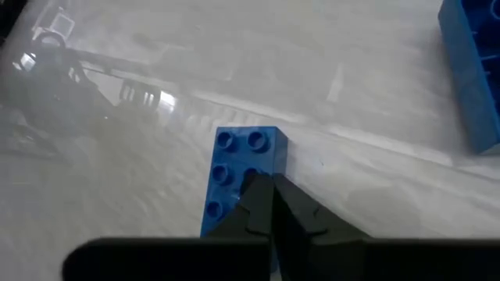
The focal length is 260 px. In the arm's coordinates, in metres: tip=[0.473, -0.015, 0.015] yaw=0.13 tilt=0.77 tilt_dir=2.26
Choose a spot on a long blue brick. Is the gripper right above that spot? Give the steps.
Long blue brick: at (234, 176)
Going straight down, the gripper lands at: (287, 188)
Error right in the picture ~ -0.016 m
Error up in the picture ~ 0.004 m
Picture right, in the arm's axes = (cos(yaw), sin(yaw)) = (cos(0.13), sin(0.13)) = (0.992, 0.130)
Picture up, in the arm's axes = (-sin(yaw), cos(yaw)) = (-0.130, 0.992)
Move = error right * picture right + error up * picture up = -0.016 * (0.992, 0.130) + 0.004 * (-0.130, 0.992) = (-0.016, 0.002) m
New position = tip + move = (0.473, -0.015) + (-0.016, 0.002) = (0.457, -0.013) m
Length of the move = sqrt((-0.016)**2 + 0.002**2) = 0.016 m
Lined up (within 0.02 m)? 0.016 < 0.02, so yes
